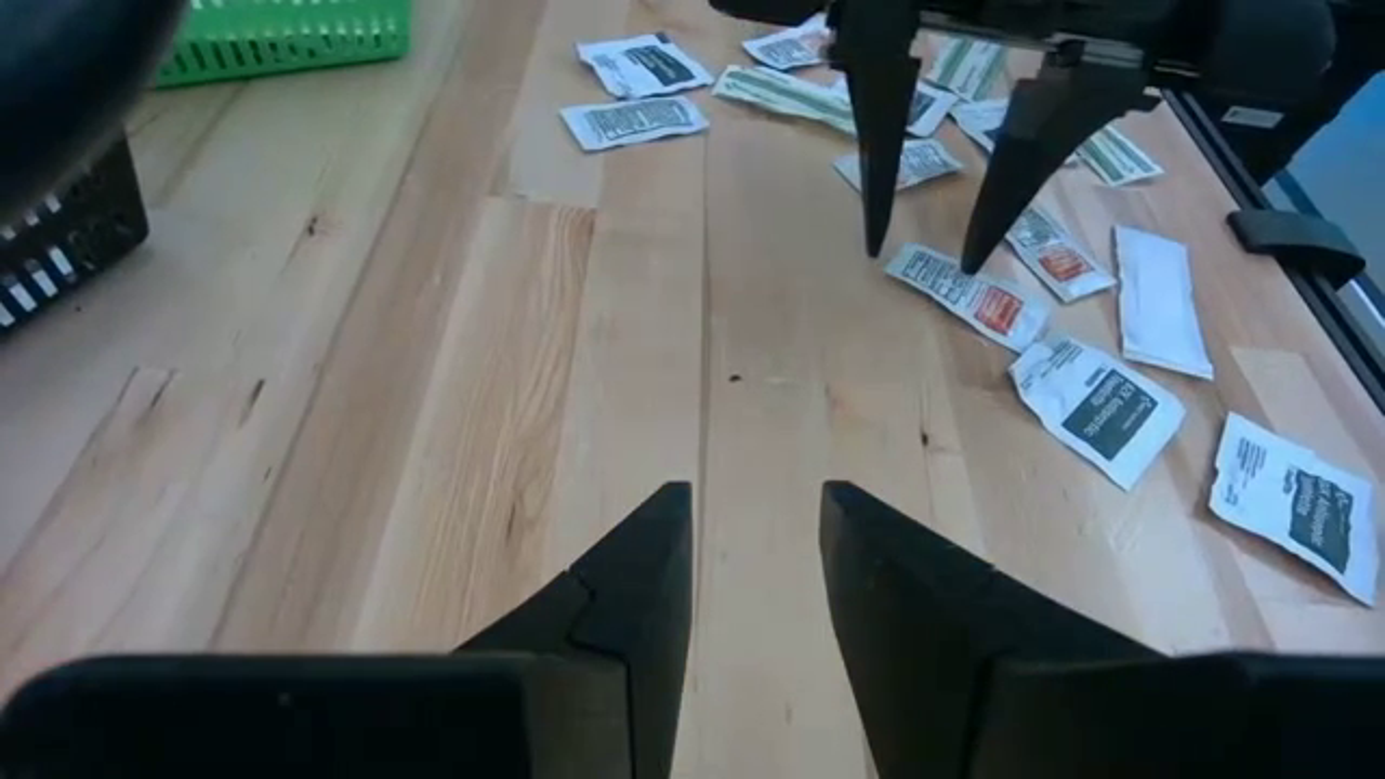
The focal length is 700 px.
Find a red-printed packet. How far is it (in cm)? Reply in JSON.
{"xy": [983, 299], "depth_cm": 28.2}
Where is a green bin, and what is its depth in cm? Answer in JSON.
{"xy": [247, 40], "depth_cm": 29.0}
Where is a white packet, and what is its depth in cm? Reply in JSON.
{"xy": [1109, 412], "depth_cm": 25.5}
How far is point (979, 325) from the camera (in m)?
0.275
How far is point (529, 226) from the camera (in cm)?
27.5
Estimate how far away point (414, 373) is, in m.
0.227
